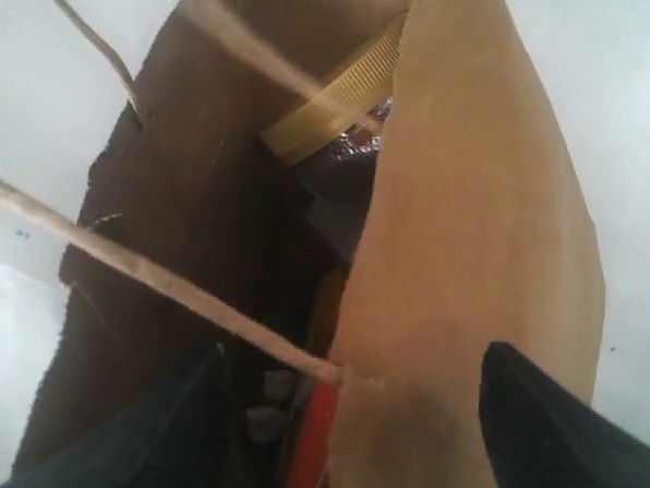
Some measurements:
| fingertips to the gold lid | 14.5 centimetres |
